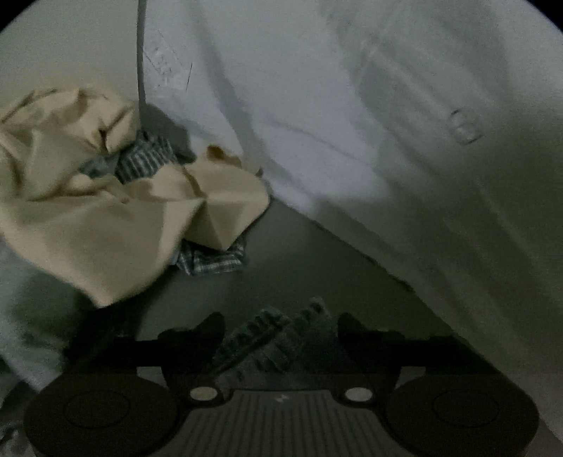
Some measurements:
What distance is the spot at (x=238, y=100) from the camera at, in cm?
28.7

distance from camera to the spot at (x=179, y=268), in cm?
22.9

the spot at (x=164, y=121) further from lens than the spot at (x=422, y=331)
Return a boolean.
true

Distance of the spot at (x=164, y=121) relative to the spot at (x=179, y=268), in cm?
26.6

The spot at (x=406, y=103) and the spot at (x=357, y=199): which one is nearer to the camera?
spot at (x=406, y=103)

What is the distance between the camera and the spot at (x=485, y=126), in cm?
14.4

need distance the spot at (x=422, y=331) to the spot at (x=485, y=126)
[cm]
20.3

